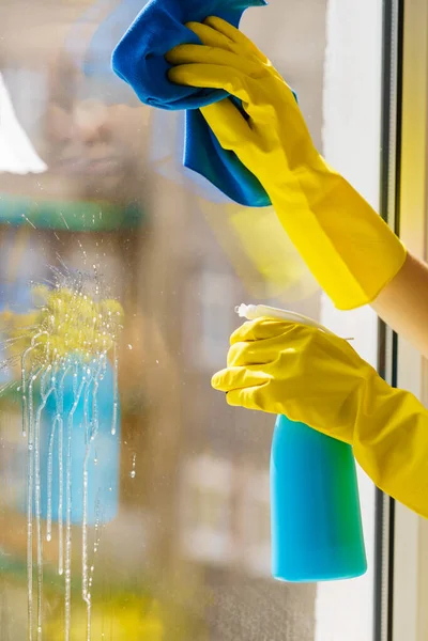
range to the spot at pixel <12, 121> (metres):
0.972
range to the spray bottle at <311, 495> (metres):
0.925
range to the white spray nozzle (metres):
0.947
